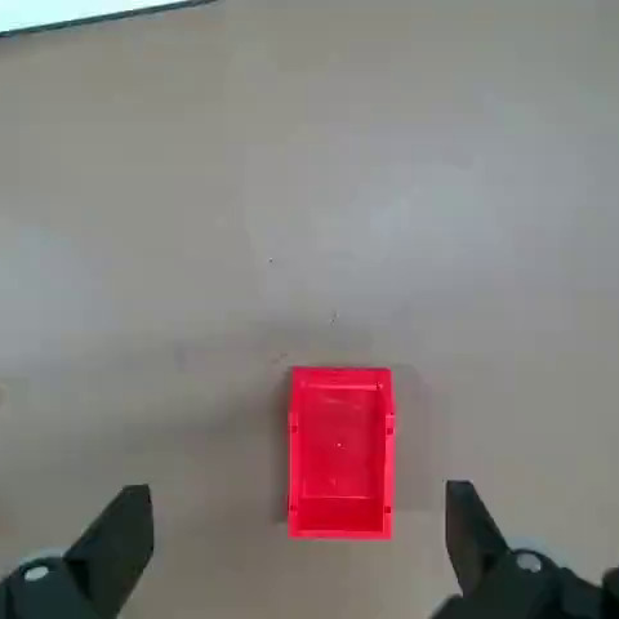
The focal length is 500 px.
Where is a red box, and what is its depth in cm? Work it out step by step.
Pixel: (342, 409)
Edge pixels: (340, 536), (342, 369)
Apparent size = sqrt((342 - 340)^2 + (536 - 369)^2) = 167 px
Physical size ≈ 17.9 cm
Depth = focal length * physical size / apparent size = 500 * 17.9 / 167 = 53.6 cm
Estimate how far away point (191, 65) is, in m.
0.570
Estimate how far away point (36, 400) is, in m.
0.608
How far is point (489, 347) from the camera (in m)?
0.585
